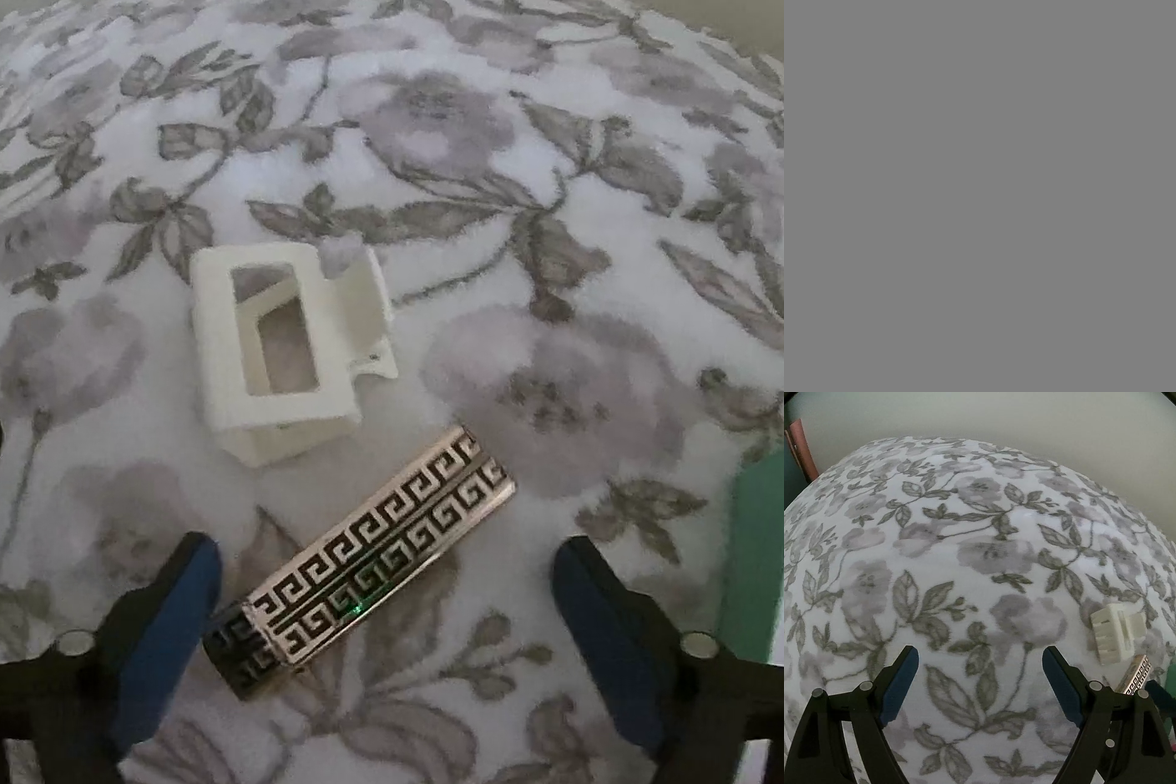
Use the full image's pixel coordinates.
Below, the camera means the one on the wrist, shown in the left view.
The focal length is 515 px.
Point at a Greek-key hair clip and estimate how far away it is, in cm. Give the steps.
Location: (368, 564)
Endpoints: (329, 531), (385, 601)
Apparent span = √((385 - 329)² + (601 - 531)²) = 90 px
Physical span ≈ 2.0 cm
Distance = focal length × physical span / apparent span = 515 × 2.0 / 90 = 11.4 cm
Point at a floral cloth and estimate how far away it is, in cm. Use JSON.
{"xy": [456, 162], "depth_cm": 16.6}
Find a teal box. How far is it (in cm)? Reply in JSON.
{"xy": [757, 521], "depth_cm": 10.2}
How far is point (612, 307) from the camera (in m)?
0.14
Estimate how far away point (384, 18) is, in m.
0.21
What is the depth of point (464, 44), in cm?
20.0
